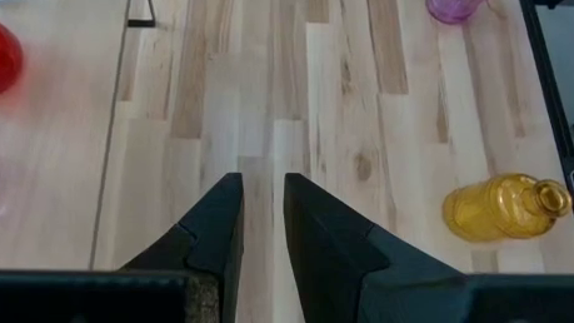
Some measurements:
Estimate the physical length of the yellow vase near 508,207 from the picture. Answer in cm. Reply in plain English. Measured along its longest side, the yellow vase near 508,207 is about 13.1 cm.
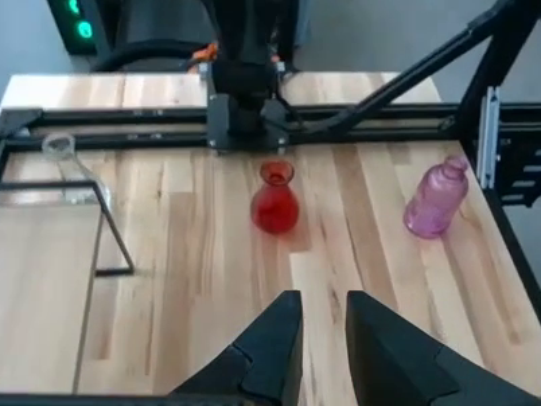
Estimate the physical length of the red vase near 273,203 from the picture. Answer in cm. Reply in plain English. Measured along its longest side, the red vase near 273,203 is about 10.0 cm.
